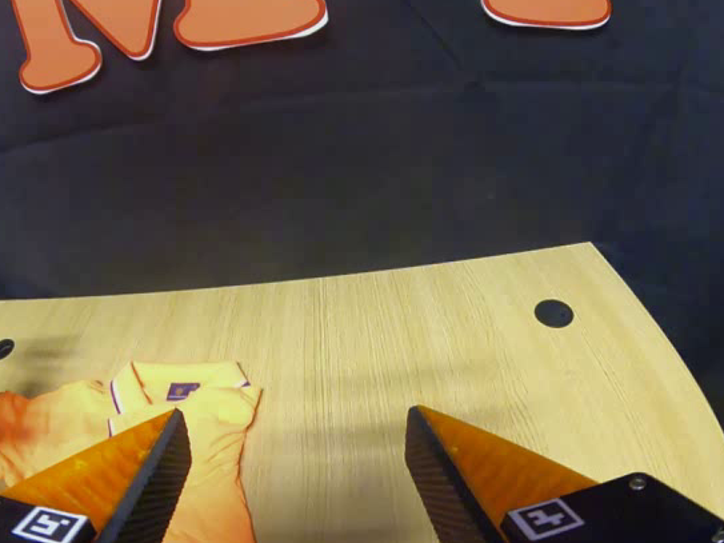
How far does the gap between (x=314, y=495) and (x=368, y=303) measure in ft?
0.973

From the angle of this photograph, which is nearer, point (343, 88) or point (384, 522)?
point (384, 522)

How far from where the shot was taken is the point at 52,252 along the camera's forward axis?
0.542 m

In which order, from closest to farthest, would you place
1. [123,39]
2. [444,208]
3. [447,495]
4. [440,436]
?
1. [447,495]
2. [440,436]
3. [123,39]
4. [444,208]

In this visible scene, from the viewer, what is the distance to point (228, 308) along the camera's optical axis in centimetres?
58.5

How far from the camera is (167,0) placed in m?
0.297

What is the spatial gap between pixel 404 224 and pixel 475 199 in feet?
0.331

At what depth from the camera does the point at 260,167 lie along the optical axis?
0.469 metres

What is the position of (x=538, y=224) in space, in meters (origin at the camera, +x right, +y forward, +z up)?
(0.255, 0.572, 0.070)

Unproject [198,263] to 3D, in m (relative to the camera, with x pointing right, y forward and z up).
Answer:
(-0.236, 0.584, 0.011)

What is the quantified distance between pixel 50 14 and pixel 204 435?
0.546m

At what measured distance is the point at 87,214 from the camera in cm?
49.4

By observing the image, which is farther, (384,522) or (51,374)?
(51,374)

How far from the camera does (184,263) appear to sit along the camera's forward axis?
1.908 feet

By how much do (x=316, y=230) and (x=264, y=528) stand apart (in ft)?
1.333

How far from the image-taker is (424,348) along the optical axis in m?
0.495

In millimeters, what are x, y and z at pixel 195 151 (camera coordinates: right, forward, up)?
(-188, 442, 156)

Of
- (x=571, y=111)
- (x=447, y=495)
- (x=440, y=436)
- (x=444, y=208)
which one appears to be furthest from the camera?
(x=444, y=208)

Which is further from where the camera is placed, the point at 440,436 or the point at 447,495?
the point at 440,436

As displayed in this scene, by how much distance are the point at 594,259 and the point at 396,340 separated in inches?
13.46

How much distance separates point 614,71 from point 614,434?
0.447 metres

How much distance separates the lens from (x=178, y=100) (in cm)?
38.8

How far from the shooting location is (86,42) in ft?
1.026
